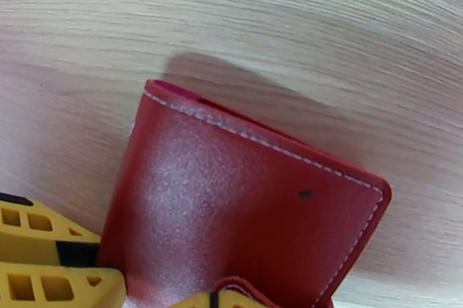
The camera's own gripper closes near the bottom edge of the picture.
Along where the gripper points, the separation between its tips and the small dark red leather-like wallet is 1.5 cm.
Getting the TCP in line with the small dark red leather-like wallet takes 0.1 cm to the right and 2.9 cm up.
